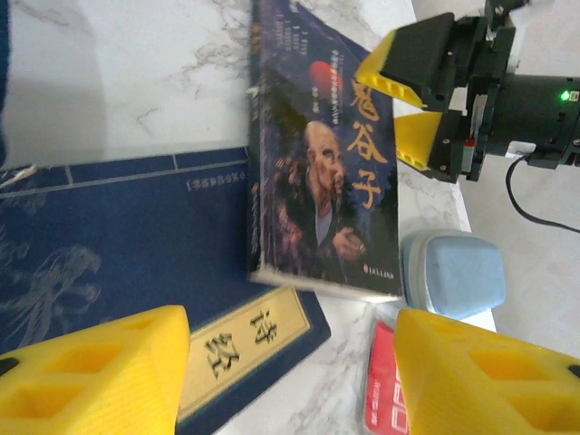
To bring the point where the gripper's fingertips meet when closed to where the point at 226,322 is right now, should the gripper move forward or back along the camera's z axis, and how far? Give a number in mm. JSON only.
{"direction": "forward", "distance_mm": 80}

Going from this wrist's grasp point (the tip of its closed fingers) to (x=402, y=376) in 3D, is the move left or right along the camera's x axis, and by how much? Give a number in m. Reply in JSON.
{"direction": "right", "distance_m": 0.028}

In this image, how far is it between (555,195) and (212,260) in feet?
1.509

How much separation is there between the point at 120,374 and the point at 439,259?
0.296 meters

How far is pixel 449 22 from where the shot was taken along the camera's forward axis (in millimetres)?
226

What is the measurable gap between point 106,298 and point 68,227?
3.2cm

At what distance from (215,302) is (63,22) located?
150 millimetres

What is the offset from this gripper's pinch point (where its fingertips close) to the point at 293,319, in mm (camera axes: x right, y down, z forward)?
(2, 29, 106)

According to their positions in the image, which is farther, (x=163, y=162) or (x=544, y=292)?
(x=544, y=292)

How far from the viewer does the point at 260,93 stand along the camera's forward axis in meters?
0.219

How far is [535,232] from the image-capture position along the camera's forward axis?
462mm

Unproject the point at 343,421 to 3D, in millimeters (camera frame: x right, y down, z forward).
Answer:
(36, 138, 236)

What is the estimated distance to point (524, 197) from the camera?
1.526 feet

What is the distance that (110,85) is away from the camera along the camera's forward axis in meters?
0.173

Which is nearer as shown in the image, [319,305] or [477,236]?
[319,305]

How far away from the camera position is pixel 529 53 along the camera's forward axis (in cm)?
44.8

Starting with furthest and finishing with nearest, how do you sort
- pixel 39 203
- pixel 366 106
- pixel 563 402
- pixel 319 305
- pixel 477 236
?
pixel 477 236 > pixel 366 106 > pixel 319 305 > pixel 39 203 > pixel 563 402

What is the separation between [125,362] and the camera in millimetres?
64

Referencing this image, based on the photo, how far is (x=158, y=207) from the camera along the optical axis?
0.167m

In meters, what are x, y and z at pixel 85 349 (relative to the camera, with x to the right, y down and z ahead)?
(-0.041, 0.027, 0.072)

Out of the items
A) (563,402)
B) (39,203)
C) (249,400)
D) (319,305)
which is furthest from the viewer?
(319,305)

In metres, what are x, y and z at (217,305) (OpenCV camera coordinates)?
(-0.035, 0.045, 0.175)

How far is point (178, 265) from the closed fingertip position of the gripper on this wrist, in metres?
0.090

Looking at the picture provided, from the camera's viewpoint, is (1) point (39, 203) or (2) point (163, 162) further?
(2) point (163, 162)

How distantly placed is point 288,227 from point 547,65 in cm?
44.1

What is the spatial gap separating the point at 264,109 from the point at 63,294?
0.144 m

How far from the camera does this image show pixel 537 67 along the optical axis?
0.443 metres
